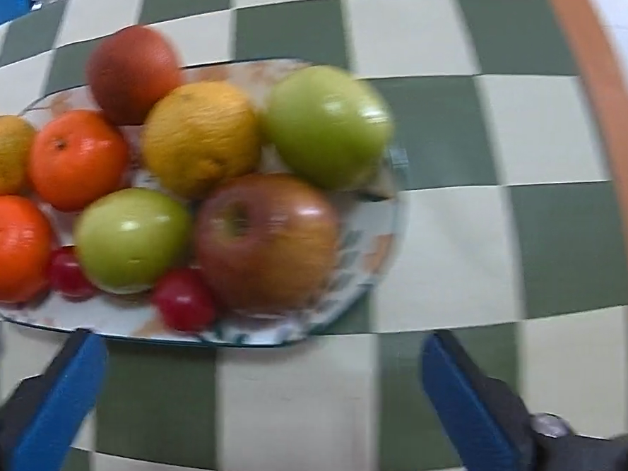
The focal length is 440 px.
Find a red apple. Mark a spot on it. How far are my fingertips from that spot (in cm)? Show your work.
Where the fingertips would meet: pixel (264, 334), depth ≈ 12.9 cm
Red apple: pixel (266, 241), depth ≈ 16.6 cm
Forward = object depth - fingertip depth = 16.6 - 12.9 = 3.7 cm
Right of the fingertips ≈ 0.1 cm
Down from the fingertips ≈ -2.6 cm
Straight-line distance = sqrt(forward^2 + right^2 + down^2) = sqrt(3.7^2 + 0.1^2 + (-2.6)^2) = 4.5 cm
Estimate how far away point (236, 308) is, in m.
0.181
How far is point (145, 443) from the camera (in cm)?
21.0
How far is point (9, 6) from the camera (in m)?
0.714
